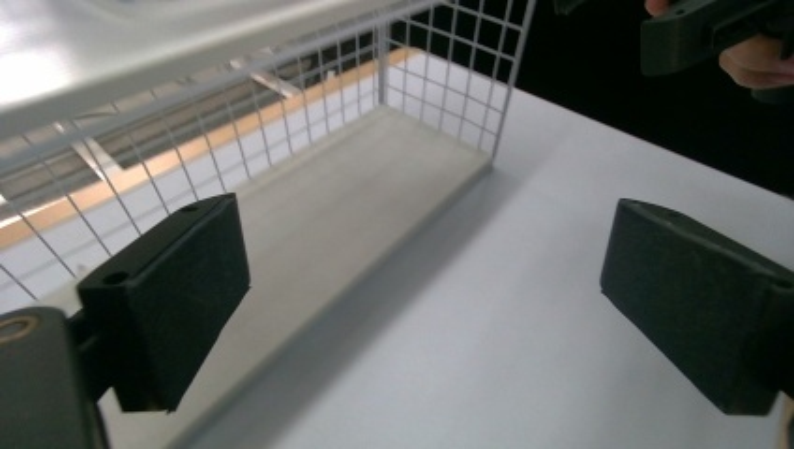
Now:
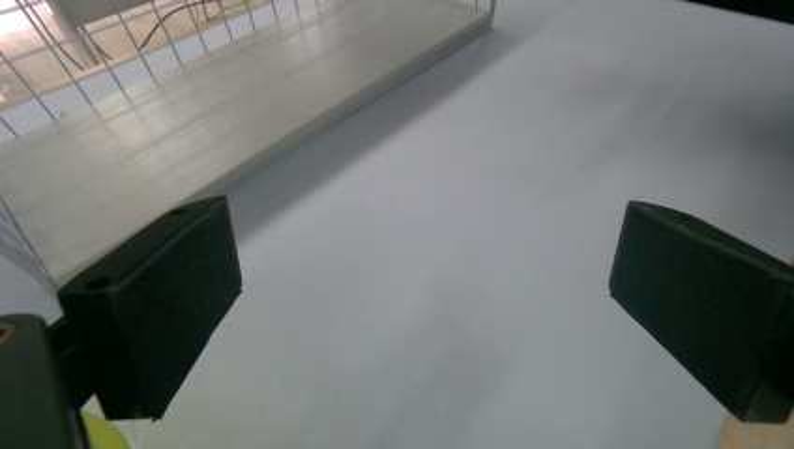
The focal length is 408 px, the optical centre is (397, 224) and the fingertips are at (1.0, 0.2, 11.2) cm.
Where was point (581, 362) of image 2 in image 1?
out of view
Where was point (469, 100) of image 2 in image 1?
[480, 258]
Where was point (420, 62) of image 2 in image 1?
[433, 215]
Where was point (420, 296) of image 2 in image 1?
out of view
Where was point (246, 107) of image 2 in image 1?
[274, 264]
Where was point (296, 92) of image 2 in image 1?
[323, 251]
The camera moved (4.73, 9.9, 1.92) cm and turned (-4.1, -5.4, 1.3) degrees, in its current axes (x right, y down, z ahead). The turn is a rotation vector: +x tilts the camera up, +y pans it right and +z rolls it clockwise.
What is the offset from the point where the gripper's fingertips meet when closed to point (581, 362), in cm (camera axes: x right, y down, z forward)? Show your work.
Same point in image 1: out of view, so can't triangulate
Depth by eye ≈ 18.0 cm
Right of the camera = (x − centre x) × depth / focal length = (581 − 397) × 18.0 / 408 = 8.1 cm
Down from the camera = (y − centre y) × depth / focal length = (362 − 224) × 18.0 / 408 = 6.1 cm
From the fingertips = (right, down, depth) − fingertips = (8.1, 6.1, 18.0) − (1.0, 0.2, 11.2) = (7.1, 5.9, 6.8) cm
Would closing now pinch that exact spot? no
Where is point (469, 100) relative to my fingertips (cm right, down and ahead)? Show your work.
Same point in image 1: (480, 258)
Lens distortion: small
Corrected for the turn = (480, 258) rotated by (4.1, 5.4, -1.3) degrees = (521, 227)
Shift in y = 227 − 100 = 127 px
Pixels from centre = 227 − 224 = 3 px
Depth = (focal length × move down − pixels from centre × move ahead) / shift = (408 × 9.9 − 3 × 1.92) / 127 = (4039.2 − 5.76) / 127 = 4033.44 / 127 = 31.8 cm
Right of the camera ≈ 5.6 cm
Down from the camera ≈ -9.8 cm
From the fingertips = (right, down, depth) − fingertips = (5.6, -9.8, 31.8) − (1.0, 0.2, 11.2) = (4.6, -10.0, 20.6) cm
Would closing now pinch that exact spot? no
